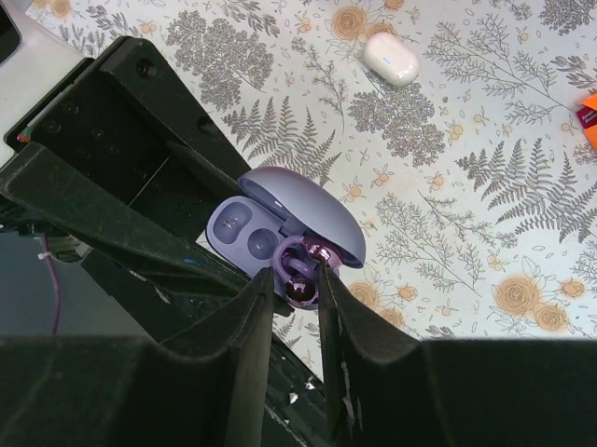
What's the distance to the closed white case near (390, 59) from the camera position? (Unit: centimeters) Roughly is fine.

Looks like 40 cm.

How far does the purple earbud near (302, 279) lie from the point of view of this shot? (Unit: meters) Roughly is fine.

I'd estimate 0.16 m.

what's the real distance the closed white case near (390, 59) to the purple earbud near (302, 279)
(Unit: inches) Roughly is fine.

13 in or so.

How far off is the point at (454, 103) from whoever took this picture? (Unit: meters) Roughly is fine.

The depth is 0.41 m.

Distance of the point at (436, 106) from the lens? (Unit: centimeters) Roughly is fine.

Roughly 41 cm from the viewpoint.

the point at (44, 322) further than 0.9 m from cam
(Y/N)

N

